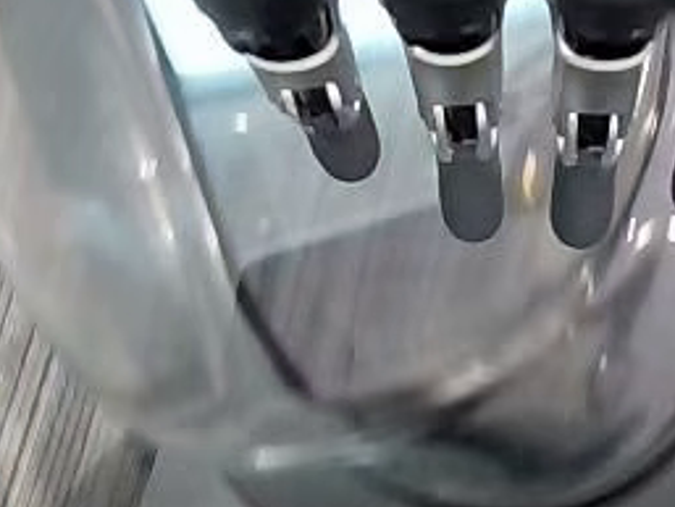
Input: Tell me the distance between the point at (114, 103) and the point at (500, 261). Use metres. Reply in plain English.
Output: Close to 0.121 m.
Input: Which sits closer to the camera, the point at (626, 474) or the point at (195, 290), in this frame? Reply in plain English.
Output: That's the point at (626, 474).
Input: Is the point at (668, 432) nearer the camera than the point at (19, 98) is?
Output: Yes.
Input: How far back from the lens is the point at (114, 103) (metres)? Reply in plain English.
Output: About 0.267 m.
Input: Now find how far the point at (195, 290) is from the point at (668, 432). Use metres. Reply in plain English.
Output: Around 0.149 m.
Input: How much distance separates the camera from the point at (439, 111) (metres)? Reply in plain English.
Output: It's 0.151 m away.
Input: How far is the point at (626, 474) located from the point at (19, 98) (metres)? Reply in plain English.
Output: Just about 0.215 m.
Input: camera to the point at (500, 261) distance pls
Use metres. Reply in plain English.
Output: Somewhere near 0.242 m.
